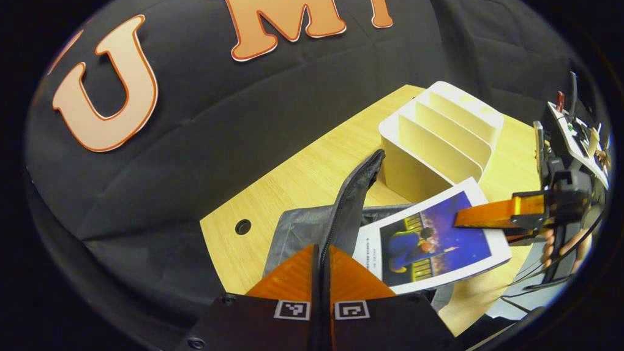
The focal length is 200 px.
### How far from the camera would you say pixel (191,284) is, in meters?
0.559

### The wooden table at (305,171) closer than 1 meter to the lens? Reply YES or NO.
YES

